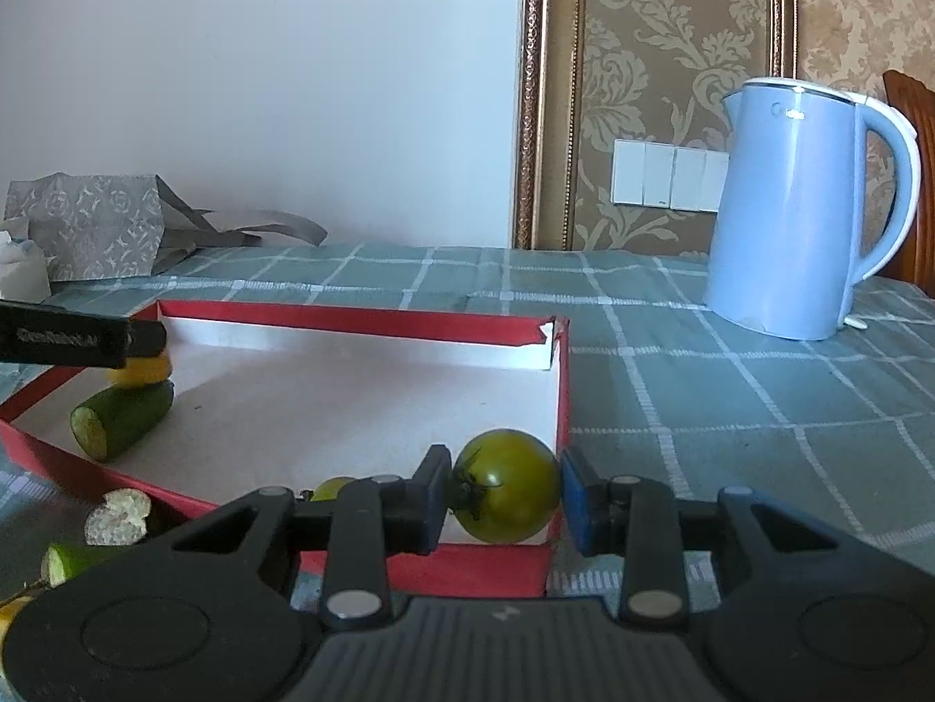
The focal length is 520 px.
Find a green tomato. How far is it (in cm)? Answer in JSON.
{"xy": [510, 484], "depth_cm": 12.7}
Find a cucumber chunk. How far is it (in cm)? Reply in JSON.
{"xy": [124, 419], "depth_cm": 21.6}
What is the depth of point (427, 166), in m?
0.741
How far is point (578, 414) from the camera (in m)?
0.297
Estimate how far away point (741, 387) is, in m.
0.332
